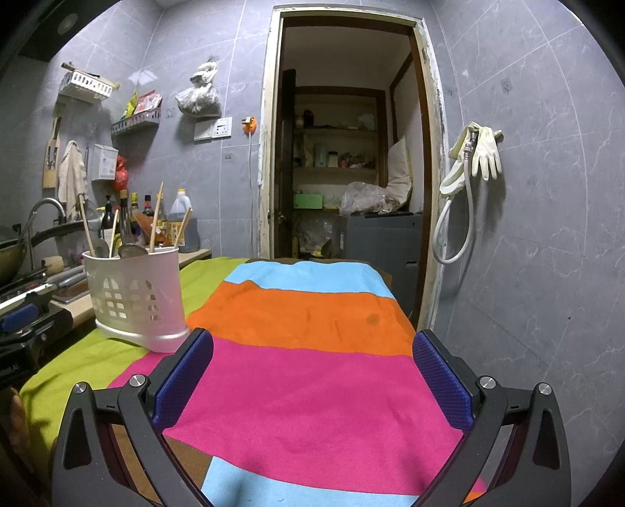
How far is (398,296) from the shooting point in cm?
133.7

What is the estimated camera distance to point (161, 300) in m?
0.249

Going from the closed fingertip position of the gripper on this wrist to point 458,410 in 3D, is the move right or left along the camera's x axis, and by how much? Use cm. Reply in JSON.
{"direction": "right", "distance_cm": 5.0}

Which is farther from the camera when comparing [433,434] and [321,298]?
[321,298]

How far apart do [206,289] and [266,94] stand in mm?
812

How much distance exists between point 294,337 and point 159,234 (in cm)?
75.5

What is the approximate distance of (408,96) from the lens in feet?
4.466

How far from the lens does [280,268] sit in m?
0.575

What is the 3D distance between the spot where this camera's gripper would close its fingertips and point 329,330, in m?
0.214

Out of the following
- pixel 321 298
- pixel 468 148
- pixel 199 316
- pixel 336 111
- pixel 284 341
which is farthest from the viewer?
pixel 336 111

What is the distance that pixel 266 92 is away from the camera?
795mm

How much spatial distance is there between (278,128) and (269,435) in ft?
3.419

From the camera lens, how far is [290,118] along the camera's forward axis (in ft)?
5.033

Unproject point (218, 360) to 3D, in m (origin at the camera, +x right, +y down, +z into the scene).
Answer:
(-0.110, 0.120, 0.255)

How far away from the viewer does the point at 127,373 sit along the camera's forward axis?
0.192 metres

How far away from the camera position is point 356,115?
1949 mm

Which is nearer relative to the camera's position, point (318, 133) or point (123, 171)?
point (123, 171)

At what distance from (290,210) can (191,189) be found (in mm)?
931

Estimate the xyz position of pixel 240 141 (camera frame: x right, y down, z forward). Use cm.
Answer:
(-27.5, -46.9, 83.8)

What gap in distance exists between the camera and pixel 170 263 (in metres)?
0.253

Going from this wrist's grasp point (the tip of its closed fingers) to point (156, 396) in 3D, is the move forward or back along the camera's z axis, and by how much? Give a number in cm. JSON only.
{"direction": "back", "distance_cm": 7.2}

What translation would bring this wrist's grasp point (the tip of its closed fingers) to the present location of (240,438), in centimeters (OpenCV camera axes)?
(-5.6, 10.5, 1.7)

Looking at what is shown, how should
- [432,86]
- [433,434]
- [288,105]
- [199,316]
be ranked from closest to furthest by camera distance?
[433,434] → [199,316] → [432,86] → [288,105]

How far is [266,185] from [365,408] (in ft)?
2.794

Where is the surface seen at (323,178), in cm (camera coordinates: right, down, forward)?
(12.4, -75.2, 212.2)

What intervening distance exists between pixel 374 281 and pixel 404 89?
5.705ft

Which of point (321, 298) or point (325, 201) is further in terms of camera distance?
point (325, 201)
